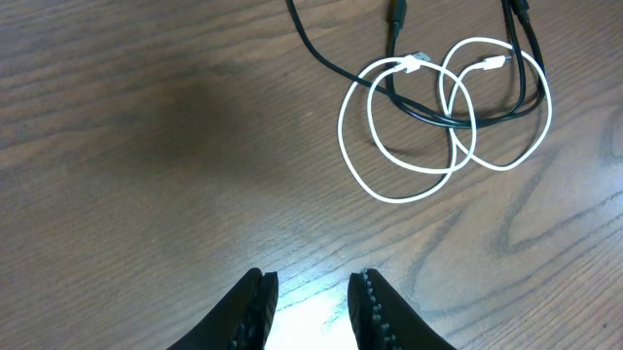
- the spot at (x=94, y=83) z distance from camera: 223 millimeters
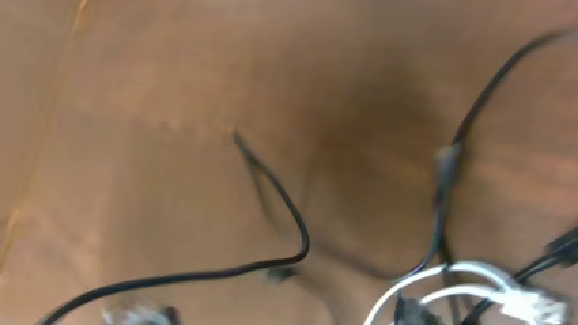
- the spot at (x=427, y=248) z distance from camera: 276 millimeters
